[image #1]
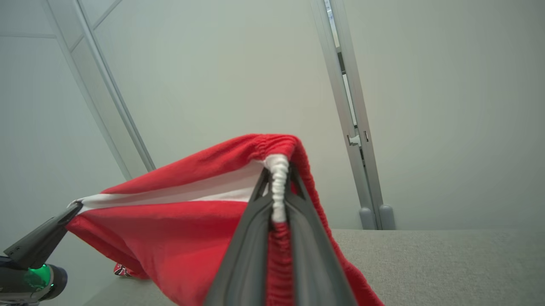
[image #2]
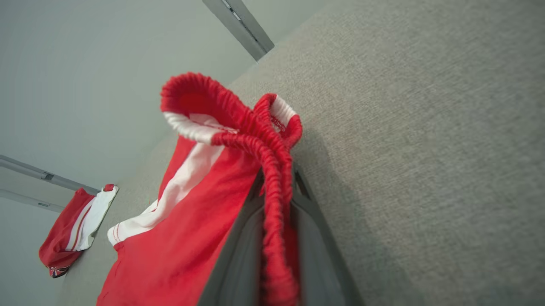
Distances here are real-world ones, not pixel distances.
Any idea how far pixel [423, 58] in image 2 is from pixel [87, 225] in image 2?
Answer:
~58.2 cm.
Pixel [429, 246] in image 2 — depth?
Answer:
~9.4 cm.
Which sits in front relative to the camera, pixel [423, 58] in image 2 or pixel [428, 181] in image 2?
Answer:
Pixel [428, 181] in image 2.
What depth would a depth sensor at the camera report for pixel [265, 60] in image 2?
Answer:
~28.9 cm.
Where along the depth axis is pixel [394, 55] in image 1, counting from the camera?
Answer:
~49.3 cm.
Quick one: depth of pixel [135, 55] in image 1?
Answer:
~77.8 cm.
